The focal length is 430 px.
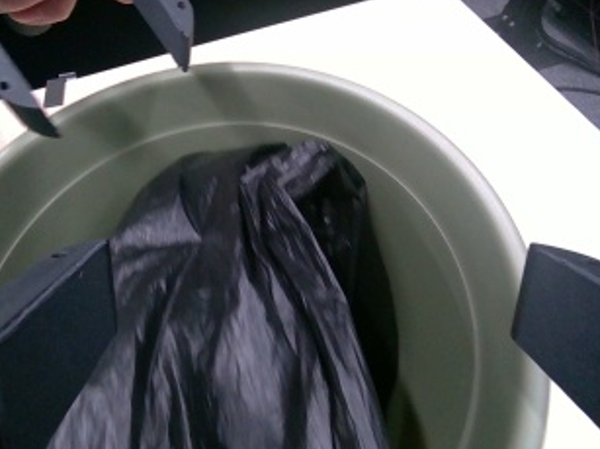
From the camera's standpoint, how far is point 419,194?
0.189m

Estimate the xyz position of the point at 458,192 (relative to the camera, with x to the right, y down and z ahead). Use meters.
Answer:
(0.061, -0.012, 0.168)

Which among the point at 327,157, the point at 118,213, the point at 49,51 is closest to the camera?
the point at 327,157

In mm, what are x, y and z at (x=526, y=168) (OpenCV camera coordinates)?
(214, -53, 416)

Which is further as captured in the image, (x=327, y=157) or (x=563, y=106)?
(x=563, y=106)

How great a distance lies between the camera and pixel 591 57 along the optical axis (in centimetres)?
145.9

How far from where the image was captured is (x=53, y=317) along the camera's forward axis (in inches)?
2.42

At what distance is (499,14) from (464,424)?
1.706 meters

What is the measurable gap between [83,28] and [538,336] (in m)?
1.233

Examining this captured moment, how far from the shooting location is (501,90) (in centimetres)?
47.0

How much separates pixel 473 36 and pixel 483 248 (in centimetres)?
45.1

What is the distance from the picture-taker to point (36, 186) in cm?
17.9

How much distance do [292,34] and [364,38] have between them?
0.088m

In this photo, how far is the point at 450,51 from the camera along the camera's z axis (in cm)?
50.2

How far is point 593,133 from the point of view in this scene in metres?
0.439

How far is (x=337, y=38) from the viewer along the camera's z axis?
20.32 inches

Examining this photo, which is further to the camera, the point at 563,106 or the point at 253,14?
the point at 253,14
